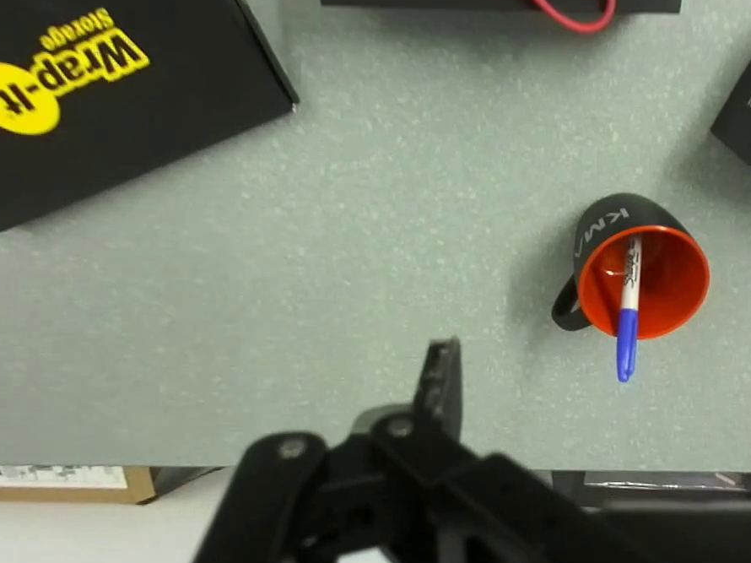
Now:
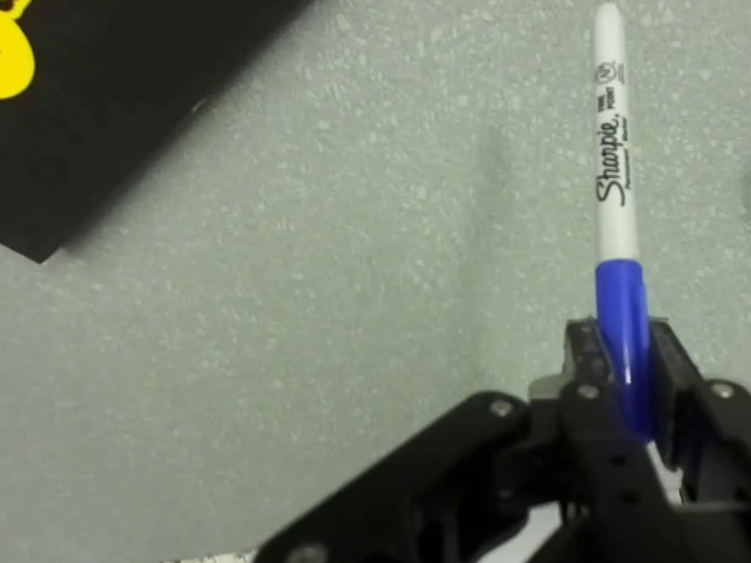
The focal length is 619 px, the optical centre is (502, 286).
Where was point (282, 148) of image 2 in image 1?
[212, 201]
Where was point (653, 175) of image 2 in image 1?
[449, 276]
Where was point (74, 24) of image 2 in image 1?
[94, 105]
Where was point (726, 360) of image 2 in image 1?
[474, 393]
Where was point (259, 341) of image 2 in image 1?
[156, 317]
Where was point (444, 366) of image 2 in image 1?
[290, 361]
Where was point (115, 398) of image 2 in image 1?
[20, 334]
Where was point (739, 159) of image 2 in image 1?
[499, 280]
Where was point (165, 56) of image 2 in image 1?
[151, 135]
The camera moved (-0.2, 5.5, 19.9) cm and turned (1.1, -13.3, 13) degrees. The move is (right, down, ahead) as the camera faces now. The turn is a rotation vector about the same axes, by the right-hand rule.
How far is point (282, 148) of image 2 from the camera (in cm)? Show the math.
Match in image 1: (212, 201)
Lens distortion: small
With the camera's turn undone = (212, 201) rotated by (-1.1, 13.3, -13) degrees = (363, 266)
Disparity in y = 266 - 148 = 118 px
Pixels from centre = 266 - 286 = -20 px
Depth = (focal length × move down - pixels from centre × move ahead) / disparity = (619 × 5.5 - (-20) × 19.9) / 118 = (3404.5 - (-398)) / 118 = 3802.5 / 118 = 32.2 cm
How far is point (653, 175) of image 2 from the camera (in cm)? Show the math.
Match in image 1: (449, 276)
Lens distortion: small
With the camera's turn undone = (449, 276) rotated by (-1.1, 13.3, -13) degrees = (593, 284)
Disparity in y = 284 - 175 = 109 px
Pixels from centre = 284 - 286 = -2 px
Depth = (focal length × move down - pixels from centre × move ahead) / disparity = (619 × 5.5 - (-2) × 19.9) / 109 = (3404.5 - (-39.8)) / 109 = 3444.3 / 109 = 31.6 cm
